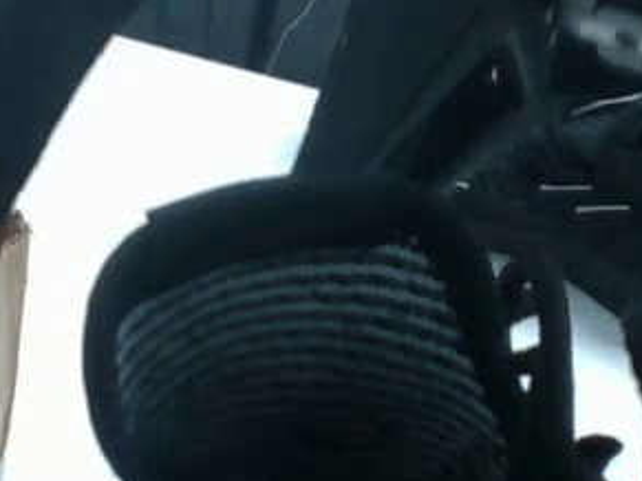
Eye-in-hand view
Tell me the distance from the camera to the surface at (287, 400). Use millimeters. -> Around 165 millimeters
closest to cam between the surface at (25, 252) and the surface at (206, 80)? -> The surface at (25, 252)
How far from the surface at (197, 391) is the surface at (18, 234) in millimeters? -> Around 322 millimeters
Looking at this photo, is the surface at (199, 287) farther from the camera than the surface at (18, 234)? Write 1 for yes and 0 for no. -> 0
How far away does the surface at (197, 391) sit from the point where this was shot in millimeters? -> Around 161 millimeters
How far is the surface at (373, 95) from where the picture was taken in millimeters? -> Around 214 millimeters
